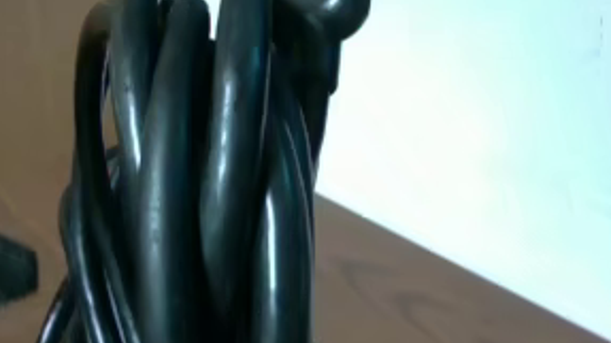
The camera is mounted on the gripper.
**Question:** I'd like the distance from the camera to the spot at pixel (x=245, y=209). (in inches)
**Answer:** roughly 3.2 in

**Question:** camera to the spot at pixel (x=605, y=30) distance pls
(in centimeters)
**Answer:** roughly 66.5 cm

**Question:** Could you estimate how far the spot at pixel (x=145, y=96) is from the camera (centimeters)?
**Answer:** roughly 8.6 cm

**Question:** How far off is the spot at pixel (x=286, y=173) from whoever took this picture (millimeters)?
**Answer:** roughly 84 mm

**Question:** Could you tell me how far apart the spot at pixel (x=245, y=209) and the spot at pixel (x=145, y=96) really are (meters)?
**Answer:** roughly 0.020 m

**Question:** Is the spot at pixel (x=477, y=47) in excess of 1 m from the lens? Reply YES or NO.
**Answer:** NO

